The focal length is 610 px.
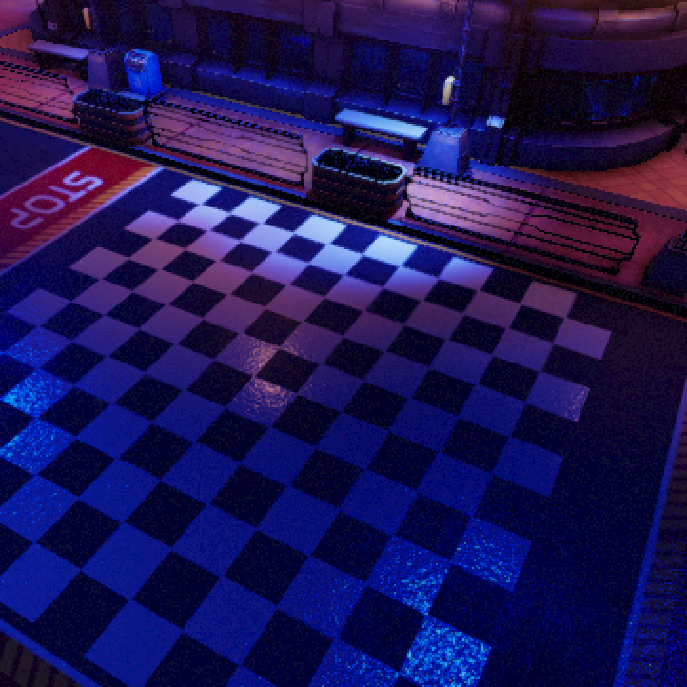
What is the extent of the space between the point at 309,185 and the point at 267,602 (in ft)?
36.9

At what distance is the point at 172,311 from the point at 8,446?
13.9ft

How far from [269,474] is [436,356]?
13.7ft

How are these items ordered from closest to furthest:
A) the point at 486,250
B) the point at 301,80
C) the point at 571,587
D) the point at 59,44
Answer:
the point at 571,587 → the point at 486,250 → the point at 301,80 → the point at 59,44

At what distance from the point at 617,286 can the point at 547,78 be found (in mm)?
6088

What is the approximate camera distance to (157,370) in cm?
1127

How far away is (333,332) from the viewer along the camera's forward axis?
1229 centimetres

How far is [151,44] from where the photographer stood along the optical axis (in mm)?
21270

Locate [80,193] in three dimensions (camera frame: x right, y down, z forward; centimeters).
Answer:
(-682, -375, 1610)

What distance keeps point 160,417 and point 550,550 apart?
666cm

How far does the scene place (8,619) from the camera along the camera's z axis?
7.49 metres

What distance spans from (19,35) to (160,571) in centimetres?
2398

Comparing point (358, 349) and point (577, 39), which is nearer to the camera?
point (358, 349)

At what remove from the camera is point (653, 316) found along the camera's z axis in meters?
13.0

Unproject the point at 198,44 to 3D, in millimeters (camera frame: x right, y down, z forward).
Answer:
(-4581, -9058, 20343)

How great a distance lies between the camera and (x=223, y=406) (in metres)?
10.6

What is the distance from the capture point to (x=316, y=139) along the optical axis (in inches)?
721

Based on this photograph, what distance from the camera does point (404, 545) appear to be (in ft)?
28.5

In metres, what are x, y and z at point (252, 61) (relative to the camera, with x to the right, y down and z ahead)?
(-2.87, -8.38, 20.01)

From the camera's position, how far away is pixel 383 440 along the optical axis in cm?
1020

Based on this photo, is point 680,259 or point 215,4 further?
point 215,4

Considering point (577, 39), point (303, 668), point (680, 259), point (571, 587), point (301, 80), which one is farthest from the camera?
point (301, 80)

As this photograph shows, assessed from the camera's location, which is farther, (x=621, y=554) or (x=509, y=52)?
(x=509, y=52)
